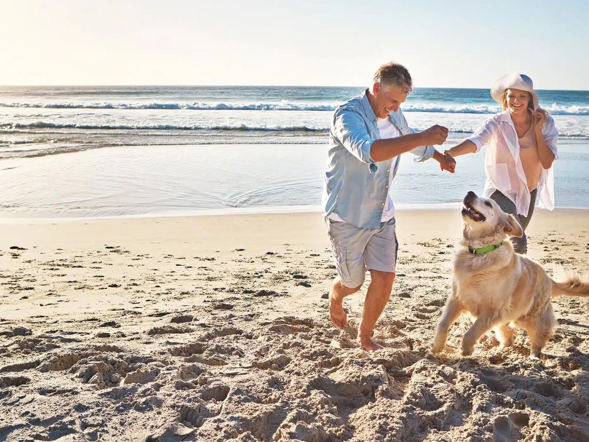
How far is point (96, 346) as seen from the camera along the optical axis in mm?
3672

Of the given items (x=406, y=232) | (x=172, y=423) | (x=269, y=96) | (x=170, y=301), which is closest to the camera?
(x=172, y=423)

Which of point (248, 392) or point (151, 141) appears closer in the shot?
point (248, 392)

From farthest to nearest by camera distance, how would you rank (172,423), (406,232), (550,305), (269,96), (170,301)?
(269,96) → (406,232) → (170,301) → (550,305) → (172,423)

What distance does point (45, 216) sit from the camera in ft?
27.7

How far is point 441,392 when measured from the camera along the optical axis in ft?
10.1

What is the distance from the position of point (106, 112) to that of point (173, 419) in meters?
28.3

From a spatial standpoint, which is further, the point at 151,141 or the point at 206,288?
the point at 151,141

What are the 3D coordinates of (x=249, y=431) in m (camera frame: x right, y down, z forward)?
(-0.23, 1.06, 2.71)

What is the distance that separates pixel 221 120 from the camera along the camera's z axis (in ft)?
81.9

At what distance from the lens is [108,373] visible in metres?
3.30

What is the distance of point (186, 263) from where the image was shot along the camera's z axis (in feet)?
20.1

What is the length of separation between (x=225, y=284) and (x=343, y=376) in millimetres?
2347

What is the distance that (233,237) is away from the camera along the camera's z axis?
727cm

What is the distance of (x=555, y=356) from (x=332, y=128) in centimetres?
227

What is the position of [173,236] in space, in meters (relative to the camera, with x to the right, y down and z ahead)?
(-1.64, 0.21, 7.25)

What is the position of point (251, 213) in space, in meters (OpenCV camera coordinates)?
(-0.69, -0.12, 8.69)

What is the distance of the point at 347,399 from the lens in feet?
9.97

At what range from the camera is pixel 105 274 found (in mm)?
5629

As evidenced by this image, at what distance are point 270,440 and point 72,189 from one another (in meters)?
8.71

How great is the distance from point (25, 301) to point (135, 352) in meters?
1.74

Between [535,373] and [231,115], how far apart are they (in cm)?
2569

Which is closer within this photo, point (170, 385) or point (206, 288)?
point (170, 385)
